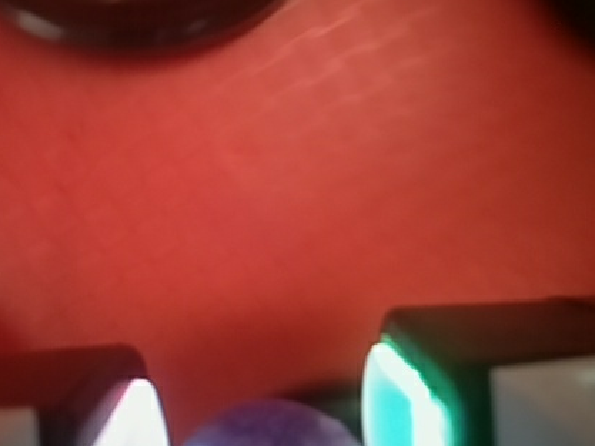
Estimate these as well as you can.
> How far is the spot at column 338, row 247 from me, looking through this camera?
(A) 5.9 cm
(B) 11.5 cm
B
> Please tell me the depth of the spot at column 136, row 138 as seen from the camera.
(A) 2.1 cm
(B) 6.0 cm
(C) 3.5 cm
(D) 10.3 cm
D
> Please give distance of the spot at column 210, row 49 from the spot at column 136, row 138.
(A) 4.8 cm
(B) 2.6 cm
B
